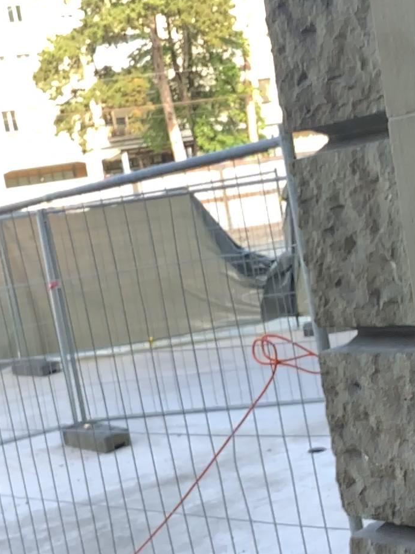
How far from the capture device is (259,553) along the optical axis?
16.2 ft

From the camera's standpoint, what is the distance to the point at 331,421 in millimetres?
2535

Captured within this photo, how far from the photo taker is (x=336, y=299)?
245cm

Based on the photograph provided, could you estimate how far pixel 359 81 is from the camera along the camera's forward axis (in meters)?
2.29

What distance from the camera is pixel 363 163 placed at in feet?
7.68
